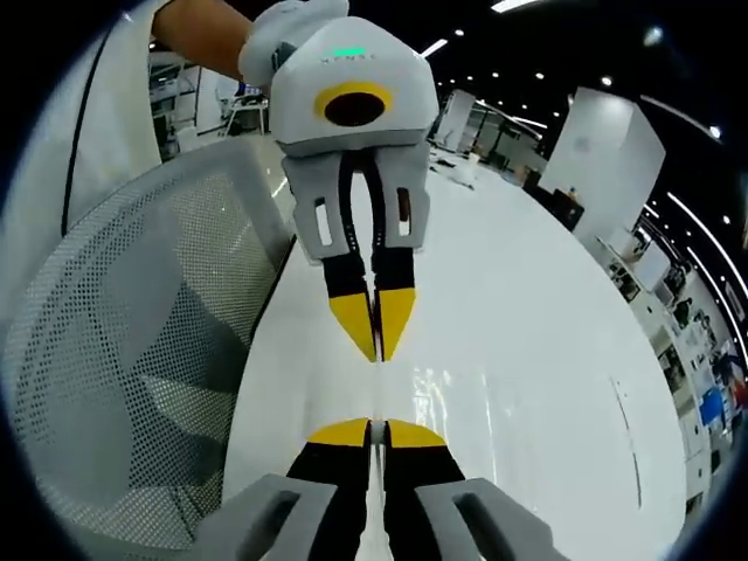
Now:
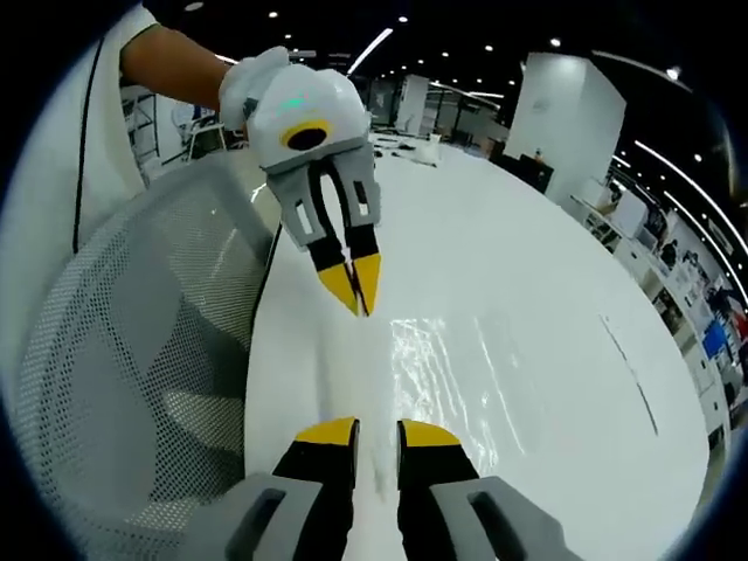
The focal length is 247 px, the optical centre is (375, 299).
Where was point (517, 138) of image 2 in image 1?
[553, 171]
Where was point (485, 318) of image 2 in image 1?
[498, 374]
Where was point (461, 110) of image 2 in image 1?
[501, 133]
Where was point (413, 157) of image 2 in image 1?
[450, 175]
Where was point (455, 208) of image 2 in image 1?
[486, 240]
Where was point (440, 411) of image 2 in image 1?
hidden
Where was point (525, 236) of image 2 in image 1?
[551, 282]
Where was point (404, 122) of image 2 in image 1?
[444, 136]
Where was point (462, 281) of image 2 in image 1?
[482, 327]
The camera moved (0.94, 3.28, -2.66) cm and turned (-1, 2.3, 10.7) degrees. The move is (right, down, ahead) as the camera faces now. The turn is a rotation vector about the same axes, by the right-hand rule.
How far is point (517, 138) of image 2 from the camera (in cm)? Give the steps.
Same point in image 1: (553, 171)
Lens distortion: too large to triangulate
Estimated depth ≈ 209.1 cm
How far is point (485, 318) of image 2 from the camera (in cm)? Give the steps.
Same point in image 1: (498, 374)
Lens distortion: too large to triangulate
Estimated depth ≈ 29.1 cm
